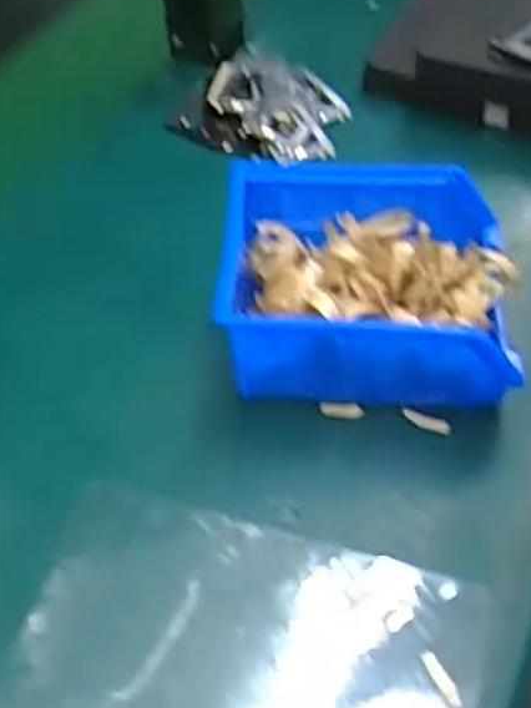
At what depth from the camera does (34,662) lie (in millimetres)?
354

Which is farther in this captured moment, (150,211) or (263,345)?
(150,211)

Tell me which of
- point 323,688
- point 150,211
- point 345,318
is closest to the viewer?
point 323,688

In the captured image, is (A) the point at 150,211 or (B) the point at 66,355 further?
(A) the point at 150,211

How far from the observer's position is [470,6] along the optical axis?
22.58 inches

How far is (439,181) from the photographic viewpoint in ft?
1.420

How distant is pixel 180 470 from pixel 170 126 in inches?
10.22

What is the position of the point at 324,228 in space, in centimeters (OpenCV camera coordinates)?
(3.1, -6.6, 44.8)

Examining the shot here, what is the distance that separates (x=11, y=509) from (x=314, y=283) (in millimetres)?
175

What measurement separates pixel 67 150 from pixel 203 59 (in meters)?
0.118

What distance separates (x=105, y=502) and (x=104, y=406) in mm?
51

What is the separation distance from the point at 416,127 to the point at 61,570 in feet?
1.227

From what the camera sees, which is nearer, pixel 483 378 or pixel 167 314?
pixel 483 378

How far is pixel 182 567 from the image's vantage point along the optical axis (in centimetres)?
38.5

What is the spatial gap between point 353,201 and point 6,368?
198mm

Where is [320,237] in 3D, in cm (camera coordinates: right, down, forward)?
(2.9, -6.2, 44.9)

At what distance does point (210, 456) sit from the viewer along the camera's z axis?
416mm

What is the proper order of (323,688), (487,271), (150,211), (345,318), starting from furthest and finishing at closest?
(150,211)
(487,271)
(345,318)
(323,688)

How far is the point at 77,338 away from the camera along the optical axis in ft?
1.484

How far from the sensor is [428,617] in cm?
36.1

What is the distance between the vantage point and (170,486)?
0.407m

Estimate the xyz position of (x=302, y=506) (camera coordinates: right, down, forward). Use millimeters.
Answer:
(17, 70, 400)

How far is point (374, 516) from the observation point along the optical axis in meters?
0.394
